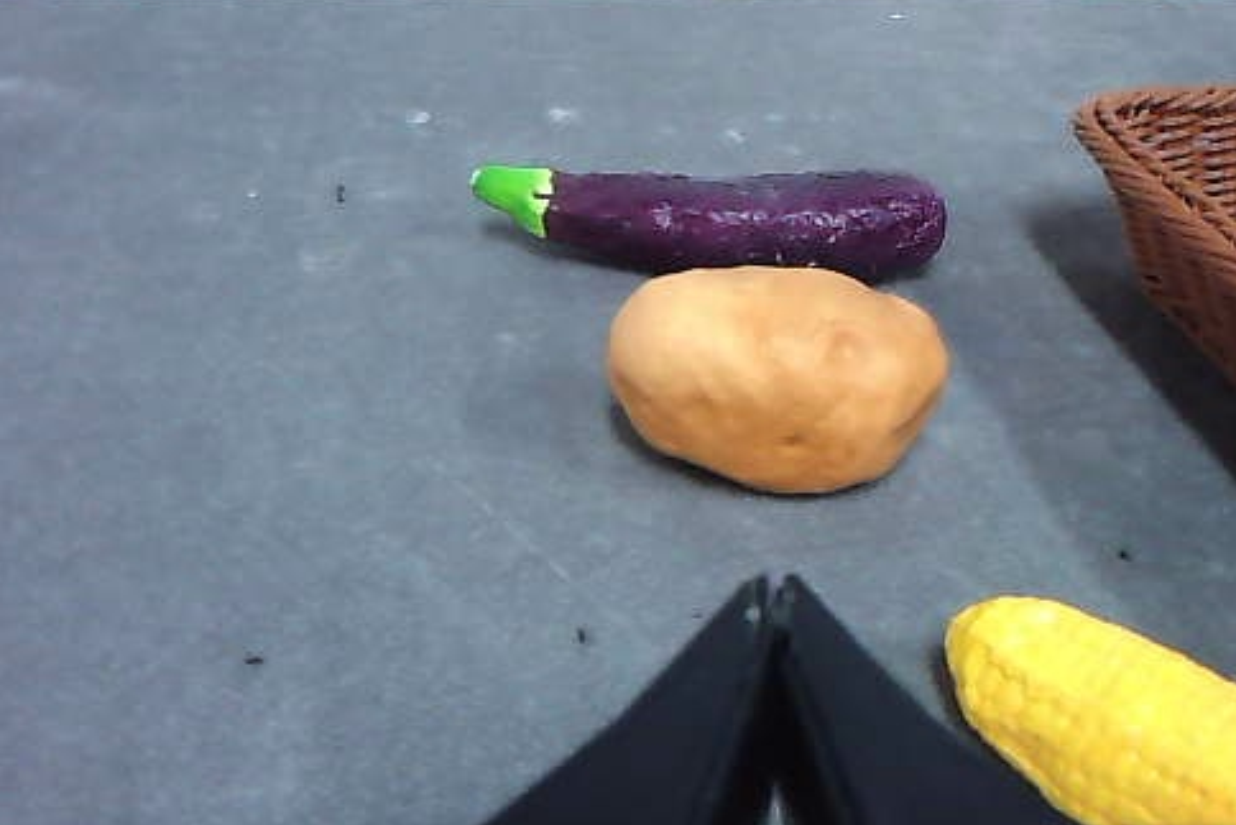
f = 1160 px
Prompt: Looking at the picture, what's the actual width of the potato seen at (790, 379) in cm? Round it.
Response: 6 cm

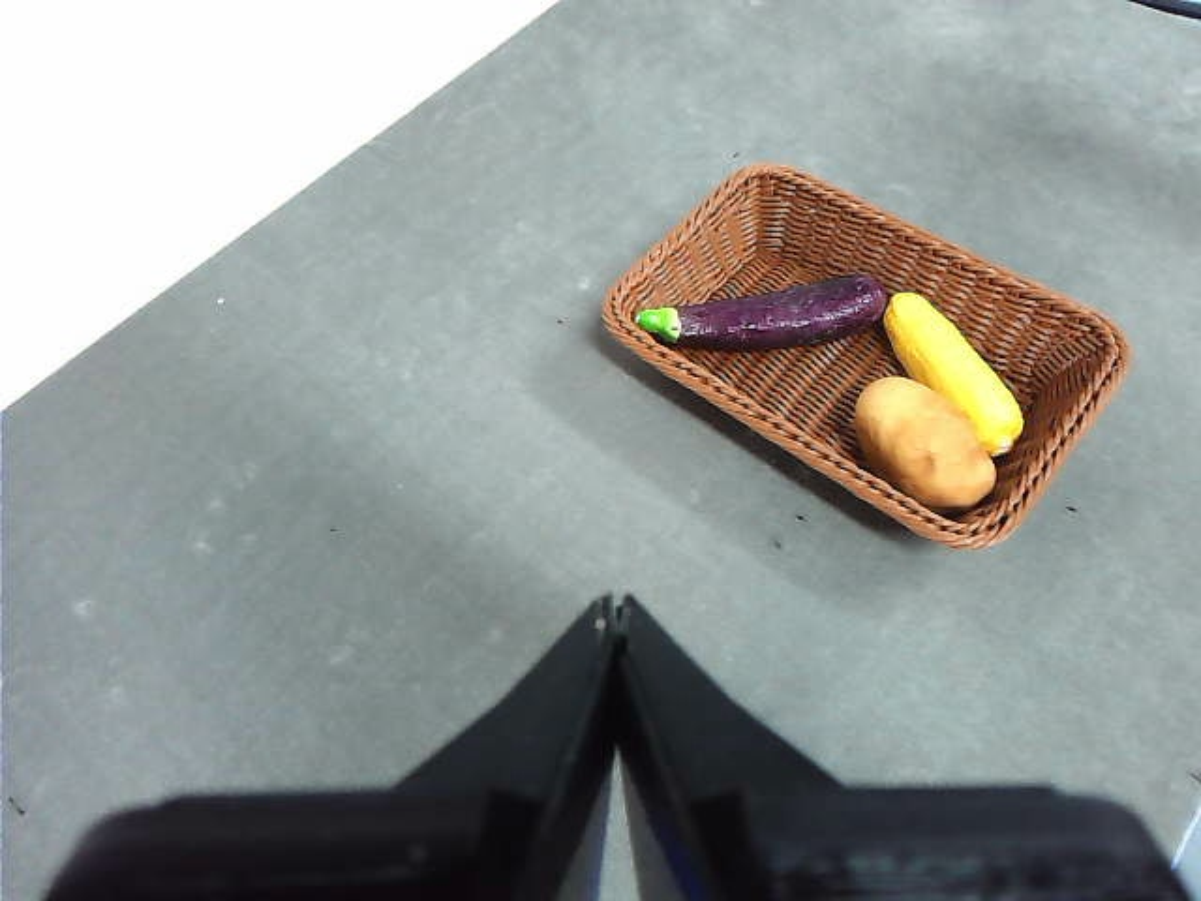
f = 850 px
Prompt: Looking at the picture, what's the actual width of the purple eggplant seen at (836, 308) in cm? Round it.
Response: 4 cm

